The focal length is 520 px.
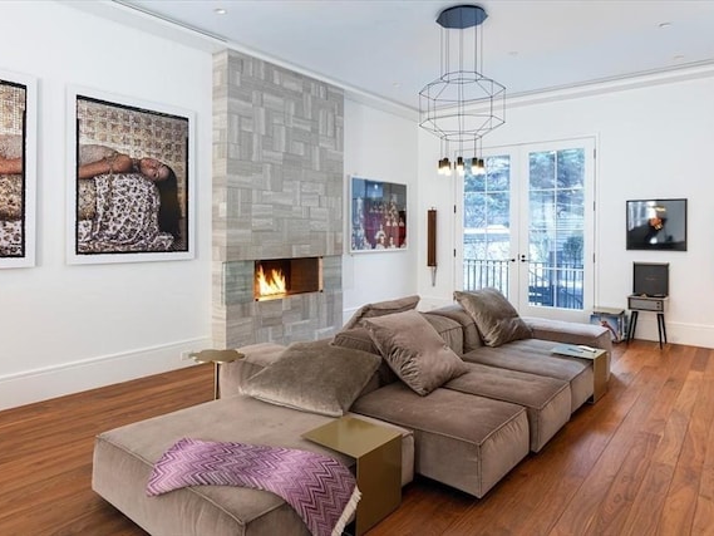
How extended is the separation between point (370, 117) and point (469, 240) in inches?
93.3

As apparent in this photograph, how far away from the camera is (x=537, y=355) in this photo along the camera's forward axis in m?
3.97

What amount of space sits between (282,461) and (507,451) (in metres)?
1.24

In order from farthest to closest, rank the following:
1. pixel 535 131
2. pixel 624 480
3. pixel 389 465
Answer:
pixel 535 131 → pixel 624 480 → pixel 389 465

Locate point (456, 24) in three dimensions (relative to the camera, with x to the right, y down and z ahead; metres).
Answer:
(0.86, -2.12, 4.53)

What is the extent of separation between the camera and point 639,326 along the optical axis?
21.3ft

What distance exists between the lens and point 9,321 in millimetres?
3759

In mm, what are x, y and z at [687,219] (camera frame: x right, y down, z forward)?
(3847, -572, 6162)

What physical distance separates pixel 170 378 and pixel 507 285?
490cm

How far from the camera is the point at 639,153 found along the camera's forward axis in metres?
6.46

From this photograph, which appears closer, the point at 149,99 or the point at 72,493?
the point at 72,493

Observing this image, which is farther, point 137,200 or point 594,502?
point 137,200

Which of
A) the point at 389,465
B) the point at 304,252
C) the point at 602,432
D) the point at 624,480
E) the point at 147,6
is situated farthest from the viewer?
the point at 304,252

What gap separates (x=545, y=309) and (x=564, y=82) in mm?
2968

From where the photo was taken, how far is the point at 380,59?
5599 mm

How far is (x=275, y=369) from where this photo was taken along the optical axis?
289 centimetres

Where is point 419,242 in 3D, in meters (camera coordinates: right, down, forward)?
(1.01, -0.41, 8.40)

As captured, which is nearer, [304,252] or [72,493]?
[72,493]

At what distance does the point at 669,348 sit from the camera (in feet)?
19.7

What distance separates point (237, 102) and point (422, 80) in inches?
95.8

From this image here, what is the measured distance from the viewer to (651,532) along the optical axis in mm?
2313

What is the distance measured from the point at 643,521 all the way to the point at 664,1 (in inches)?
157

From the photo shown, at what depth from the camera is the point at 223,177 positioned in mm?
5086
